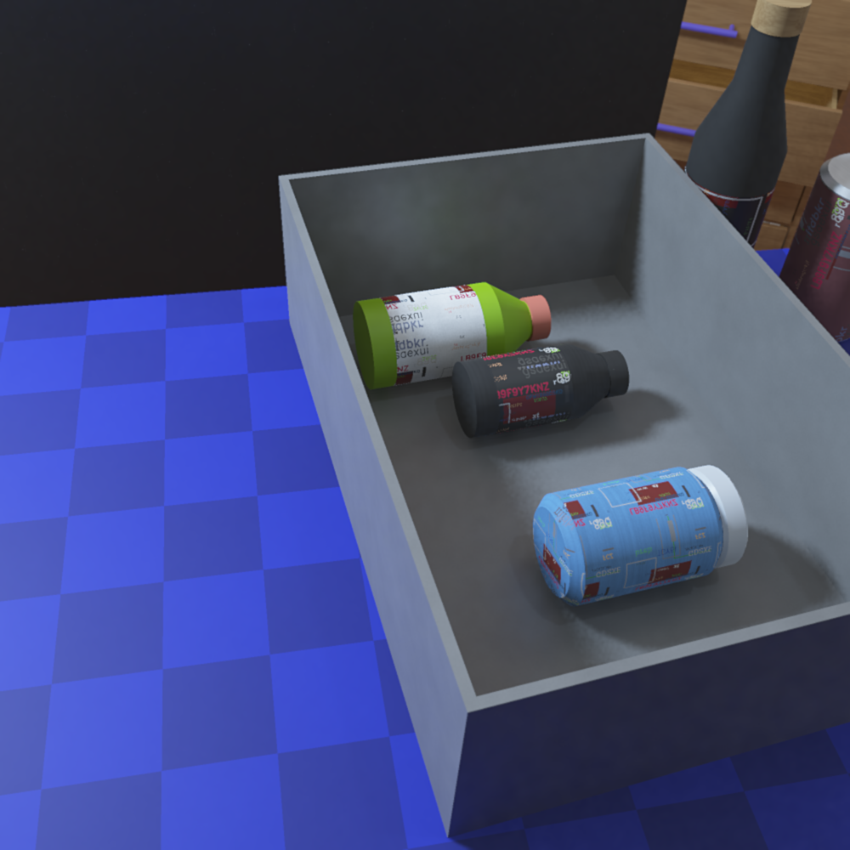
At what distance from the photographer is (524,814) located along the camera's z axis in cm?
44.3

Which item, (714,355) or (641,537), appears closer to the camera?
(641,537)

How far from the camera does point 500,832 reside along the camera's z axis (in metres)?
0.44

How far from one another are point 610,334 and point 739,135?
0.531 feet

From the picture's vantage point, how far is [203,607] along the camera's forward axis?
51.6 cm

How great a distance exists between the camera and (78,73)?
36.41 inches

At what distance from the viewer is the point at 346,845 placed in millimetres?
432

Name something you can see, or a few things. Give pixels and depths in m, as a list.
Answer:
- jar [638,533]: 0.490 m

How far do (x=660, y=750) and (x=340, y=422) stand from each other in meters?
0.24

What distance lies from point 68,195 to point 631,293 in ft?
2.07

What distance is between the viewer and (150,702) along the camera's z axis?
0.48m

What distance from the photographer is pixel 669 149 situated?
1.71m

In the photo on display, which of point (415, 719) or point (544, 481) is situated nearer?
point (415, 719)

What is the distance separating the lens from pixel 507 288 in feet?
2.35

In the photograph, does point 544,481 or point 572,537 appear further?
point 544,481

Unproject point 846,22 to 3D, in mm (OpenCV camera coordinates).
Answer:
(679, -649, 1530)

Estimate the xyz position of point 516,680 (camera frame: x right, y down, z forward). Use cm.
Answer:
(4.7, 13.2, 49.0)

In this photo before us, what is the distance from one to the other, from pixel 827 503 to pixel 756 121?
240 millimetres
